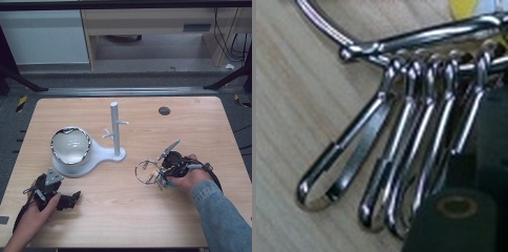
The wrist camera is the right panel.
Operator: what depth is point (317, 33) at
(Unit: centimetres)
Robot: 11.8 centimetres
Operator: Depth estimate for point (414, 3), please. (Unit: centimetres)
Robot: 11.4 centimetres
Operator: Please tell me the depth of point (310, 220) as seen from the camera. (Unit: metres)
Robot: 0.117 metres
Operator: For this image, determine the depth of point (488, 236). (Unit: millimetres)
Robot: 63 millimetres
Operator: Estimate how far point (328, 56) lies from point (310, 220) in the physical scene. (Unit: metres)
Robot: 0.036 metres
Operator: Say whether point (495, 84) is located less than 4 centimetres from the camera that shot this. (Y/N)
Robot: N
